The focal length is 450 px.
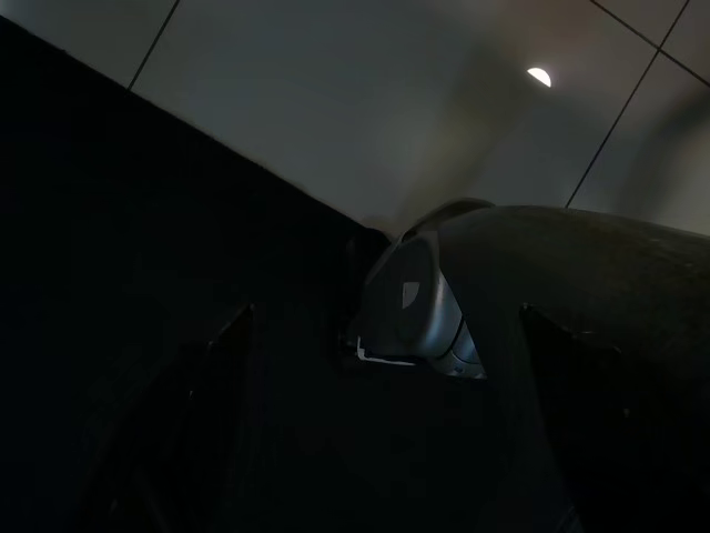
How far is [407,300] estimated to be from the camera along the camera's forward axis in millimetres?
267

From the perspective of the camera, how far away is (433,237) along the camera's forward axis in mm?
237

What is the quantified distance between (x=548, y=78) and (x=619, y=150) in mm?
152

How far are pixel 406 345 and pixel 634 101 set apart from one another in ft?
2.004

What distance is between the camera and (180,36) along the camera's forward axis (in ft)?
1.775

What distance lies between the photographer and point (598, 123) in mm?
641

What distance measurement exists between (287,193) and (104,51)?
27.5cm

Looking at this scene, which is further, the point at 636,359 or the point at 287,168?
the point at 287,168

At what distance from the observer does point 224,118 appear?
55.2 centimetres

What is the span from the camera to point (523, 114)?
0.619 meters

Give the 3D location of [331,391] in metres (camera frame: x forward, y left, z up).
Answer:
(0.561, 0.031, -0.157)

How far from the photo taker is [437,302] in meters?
0.231

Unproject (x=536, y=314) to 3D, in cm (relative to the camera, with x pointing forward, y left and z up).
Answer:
(10.1, -4.1, -1.1)

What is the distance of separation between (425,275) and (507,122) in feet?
1.507

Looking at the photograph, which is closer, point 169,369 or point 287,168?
point 169,369

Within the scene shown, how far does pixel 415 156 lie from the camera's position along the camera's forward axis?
59.3cm

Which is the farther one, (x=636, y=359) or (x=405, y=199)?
(x=405, y=199)
